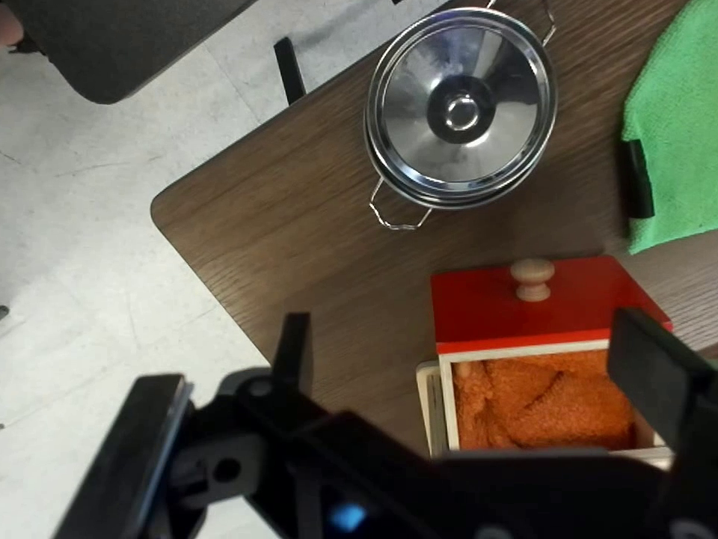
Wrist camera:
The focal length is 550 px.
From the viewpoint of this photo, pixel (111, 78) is 12 inches away.
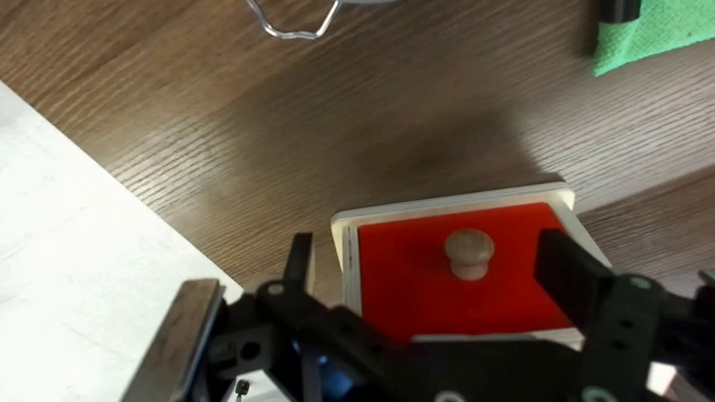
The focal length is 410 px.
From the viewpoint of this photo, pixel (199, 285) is 4 inches away.
